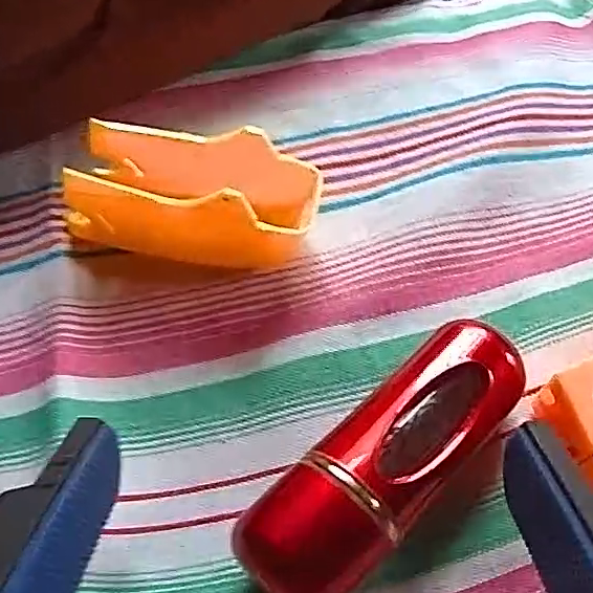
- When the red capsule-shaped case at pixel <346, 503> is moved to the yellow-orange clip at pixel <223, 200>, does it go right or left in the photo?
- Left
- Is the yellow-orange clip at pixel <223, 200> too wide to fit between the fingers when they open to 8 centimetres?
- No
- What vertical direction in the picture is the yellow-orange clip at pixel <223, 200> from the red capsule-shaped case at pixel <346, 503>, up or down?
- Up
